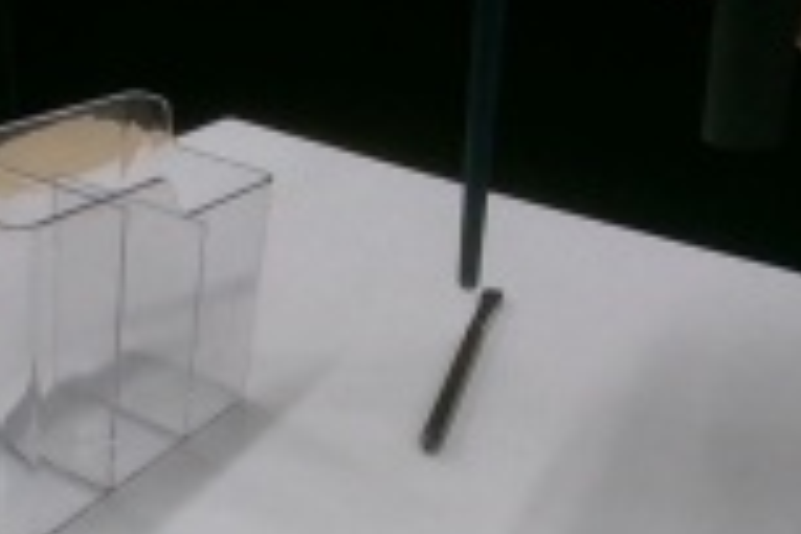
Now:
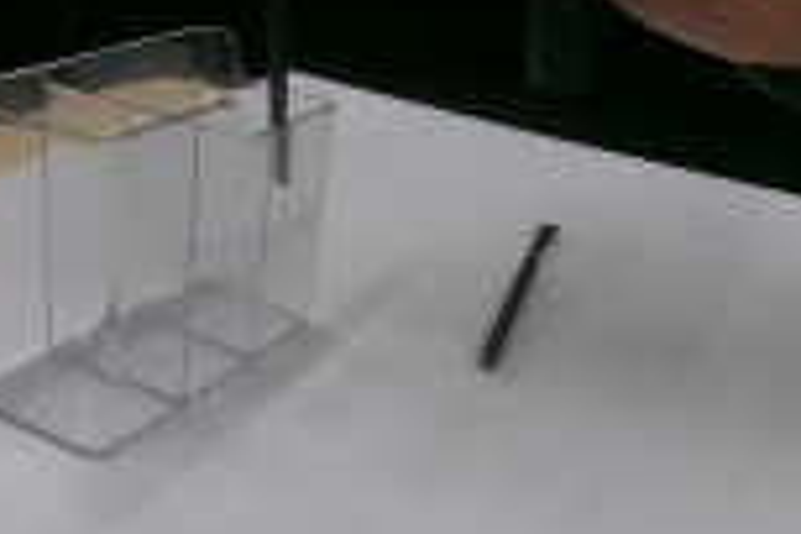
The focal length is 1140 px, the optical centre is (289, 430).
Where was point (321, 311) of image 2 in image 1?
[258, 386]
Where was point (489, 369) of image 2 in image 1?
[431, 450]
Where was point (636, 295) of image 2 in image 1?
[580, 366]
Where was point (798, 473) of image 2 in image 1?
out of view
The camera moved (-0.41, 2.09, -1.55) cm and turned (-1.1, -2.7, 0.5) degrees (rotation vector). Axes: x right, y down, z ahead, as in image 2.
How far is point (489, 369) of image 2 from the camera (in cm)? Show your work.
In image 1: (431, 450)
Lens distortion: small
Without the rotation = (431, 450) rotated by (1.1, 2.7, -0.5) degrees = (486, 427)
Parallax in y = 427 - 369 = 58 px
Pixels from centre = 427 - 430 = -3 px
Depth = (focal length × move down - pixels from centre × move ahead) / parallax = (1140 × 2.09 - (-3) × (-1.55)) / 58 = (2382.6 - 4.65) / 58 = 2377.95 / 58 = 41.0 cm
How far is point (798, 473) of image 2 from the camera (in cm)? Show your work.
In image 1: out of view, so can't triangulate
Depth ≈ 37.7 cm
